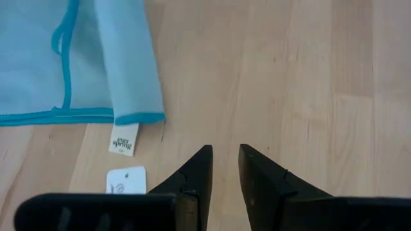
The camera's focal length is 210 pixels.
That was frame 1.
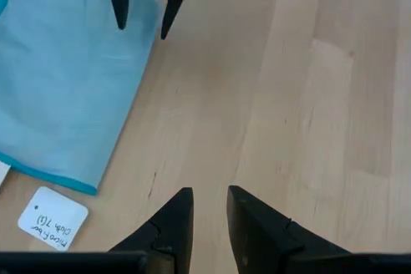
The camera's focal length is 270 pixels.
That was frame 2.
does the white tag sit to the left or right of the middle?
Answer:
left
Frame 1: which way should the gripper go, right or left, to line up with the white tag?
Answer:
left
